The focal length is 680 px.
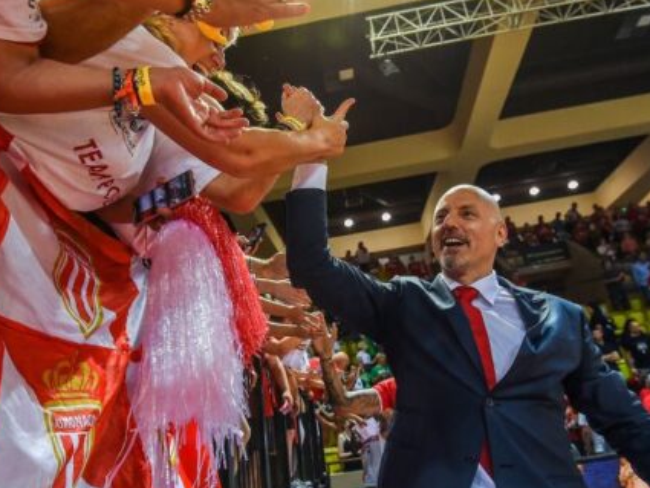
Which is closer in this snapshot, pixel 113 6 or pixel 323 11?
pixel 113 6

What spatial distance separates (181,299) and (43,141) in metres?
0.47

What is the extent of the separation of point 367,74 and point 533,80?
11.4 feet

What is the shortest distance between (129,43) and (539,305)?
66.5 inches

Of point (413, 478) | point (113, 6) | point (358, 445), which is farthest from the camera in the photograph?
point (358, 445)

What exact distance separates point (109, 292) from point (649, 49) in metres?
13.3

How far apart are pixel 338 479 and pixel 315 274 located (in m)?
6.66

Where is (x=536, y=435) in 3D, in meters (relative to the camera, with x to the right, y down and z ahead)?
(0.62, 0.56, 2.06)

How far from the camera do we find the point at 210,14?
1.13 m

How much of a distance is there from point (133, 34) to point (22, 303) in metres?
0.62

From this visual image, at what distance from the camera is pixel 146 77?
106 cm

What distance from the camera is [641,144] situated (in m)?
16.8

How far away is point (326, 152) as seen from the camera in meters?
1.61

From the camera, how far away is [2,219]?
1.11m

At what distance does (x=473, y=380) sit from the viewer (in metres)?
2.12

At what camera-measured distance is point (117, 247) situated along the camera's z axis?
5.04 ft

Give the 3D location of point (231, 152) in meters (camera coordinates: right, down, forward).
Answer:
(-0.18, -0.17, 1.25)

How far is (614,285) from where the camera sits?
15.6m

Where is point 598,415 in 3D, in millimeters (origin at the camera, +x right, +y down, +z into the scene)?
(927, 579, 2378)

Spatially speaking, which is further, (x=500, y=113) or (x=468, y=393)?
(x=500, y=113)

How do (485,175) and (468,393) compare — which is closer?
(468,393)

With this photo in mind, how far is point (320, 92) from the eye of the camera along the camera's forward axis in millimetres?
11870

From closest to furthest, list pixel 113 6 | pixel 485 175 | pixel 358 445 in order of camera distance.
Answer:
pixel 113 6
pixel 358 445
pixel 485 175
